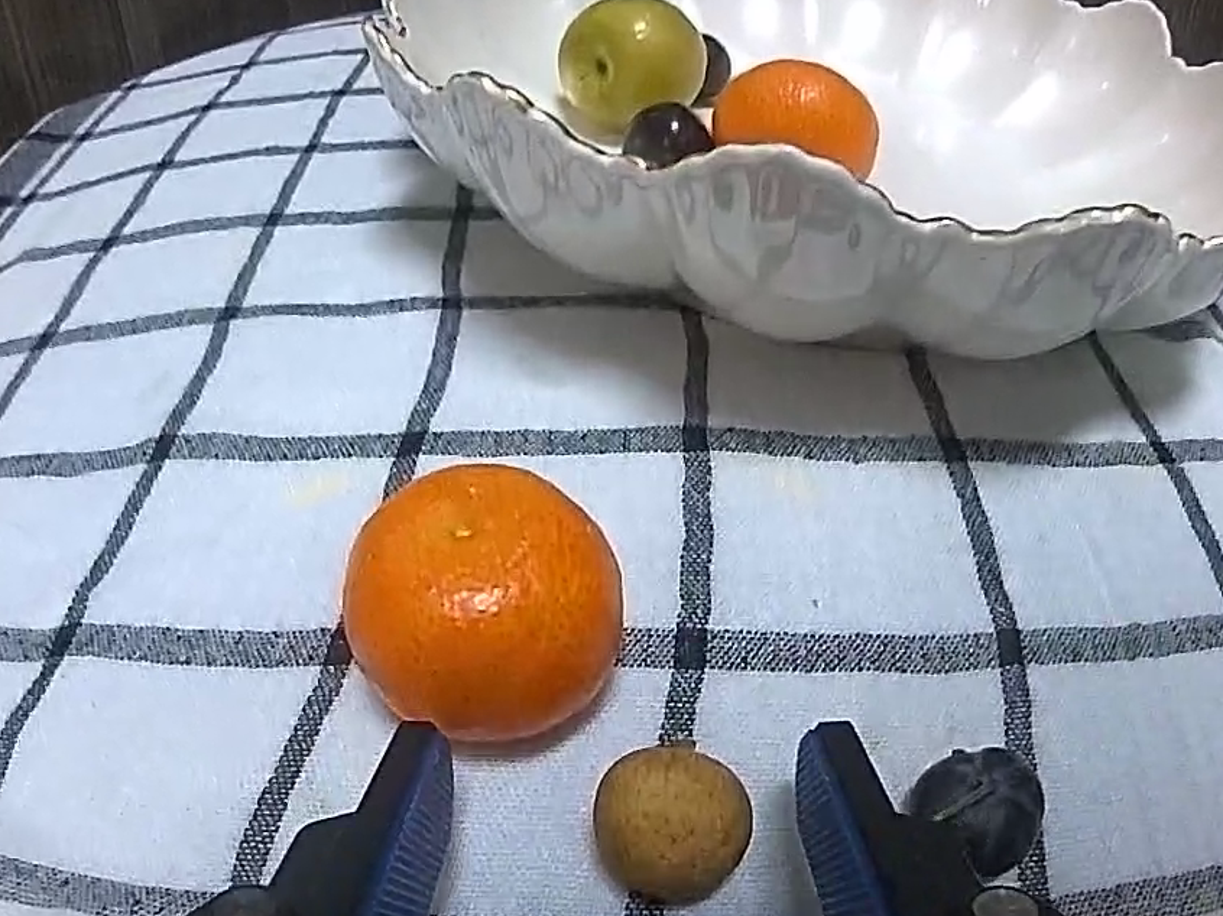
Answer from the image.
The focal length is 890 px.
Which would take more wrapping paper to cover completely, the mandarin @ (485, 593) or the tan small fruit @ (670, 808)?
the mandarin
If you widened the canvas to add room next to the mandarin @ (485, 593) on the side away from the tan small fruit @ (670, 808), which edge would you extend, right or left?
left
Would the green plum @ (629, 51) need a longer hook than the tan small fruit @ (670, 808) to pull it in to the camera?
yes
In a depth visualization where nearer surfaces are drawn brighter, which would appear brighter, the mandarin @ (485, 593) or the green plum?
the mandarin
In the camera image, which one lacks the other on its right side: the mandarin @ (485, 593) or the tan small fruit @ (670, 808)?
the tan small fruit
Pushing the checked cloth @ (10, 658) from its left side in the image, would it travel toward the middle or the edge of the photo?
the middle
